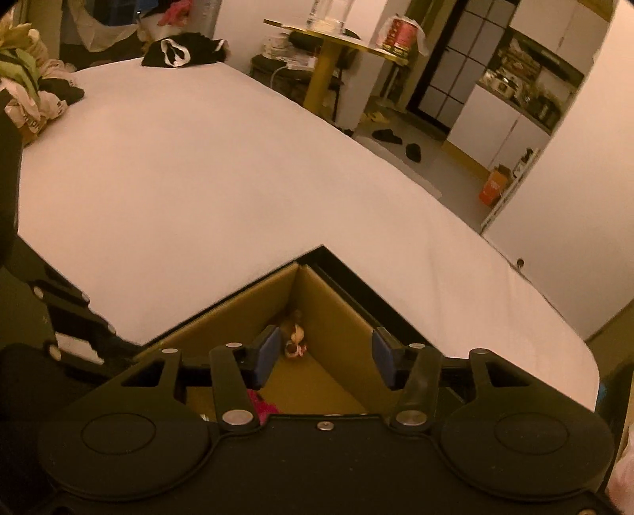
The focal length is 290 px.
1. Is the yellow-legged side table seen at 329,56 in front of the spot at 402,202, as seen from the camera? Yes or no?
no
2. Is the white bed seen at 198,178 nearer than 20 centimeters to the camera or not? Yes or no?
no
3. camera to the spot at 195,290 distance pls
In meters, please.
0.297 meters
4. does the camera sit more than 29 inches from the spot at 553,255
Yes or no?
yes
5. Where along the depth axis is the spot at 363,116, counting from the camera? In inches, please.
81.6 inches
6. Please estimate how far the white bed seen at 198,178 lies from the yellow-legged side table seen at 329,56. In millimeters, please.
781 millimeters
